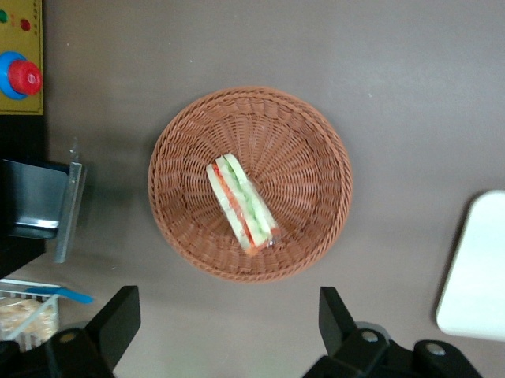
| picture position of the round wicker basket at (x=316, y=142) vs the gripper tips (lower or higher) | higher |
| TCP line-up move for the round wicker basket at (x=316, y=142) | 10.2cm to the right, then 7.8cm up |
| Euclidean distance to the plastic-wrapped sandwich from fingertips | 25.1cm |
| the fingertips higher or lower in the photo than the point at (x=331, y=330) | higher |
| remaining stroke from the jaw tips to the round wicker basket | 29.2cm |
